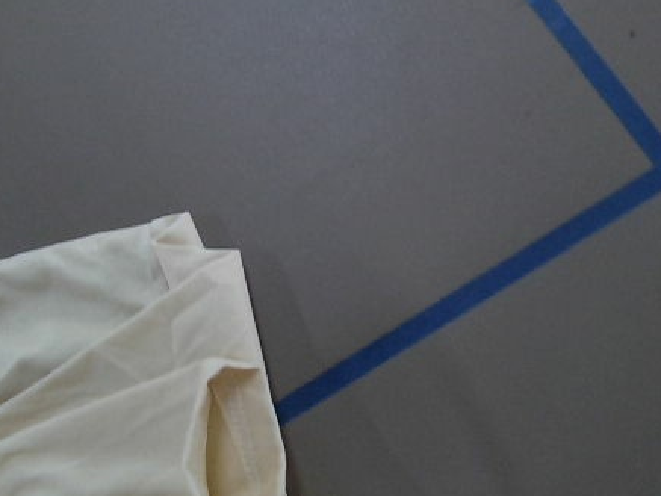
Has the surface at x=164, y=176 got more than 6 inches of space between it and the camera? yep
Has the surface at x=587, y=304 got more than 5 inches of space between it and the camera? yep
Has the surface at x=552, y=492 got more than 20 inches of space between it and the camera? nope
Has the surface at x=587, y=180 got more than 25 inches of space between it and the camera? nope
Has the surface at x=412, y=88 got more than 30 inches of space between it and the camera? nope
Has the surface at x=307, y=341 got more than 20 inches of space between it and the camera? nope
